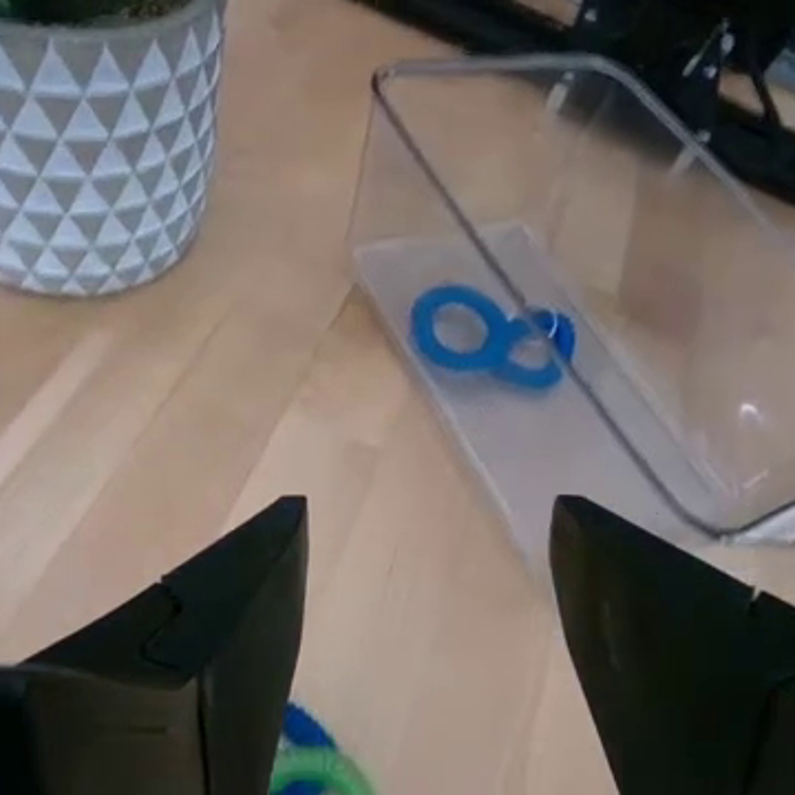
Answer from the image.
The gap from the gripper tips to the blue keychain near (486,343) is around 26.0 centimeters.
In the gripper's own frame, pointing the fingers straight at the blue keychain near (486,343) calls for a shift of 5.9 centimeters right and 3.8 centimeters down.
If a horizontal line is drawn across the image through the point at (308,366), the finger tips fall below it.
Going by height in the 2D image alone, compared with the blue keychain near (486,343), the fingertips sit lower.
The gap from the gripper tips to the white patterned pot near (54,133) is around 21.2 centimeters.
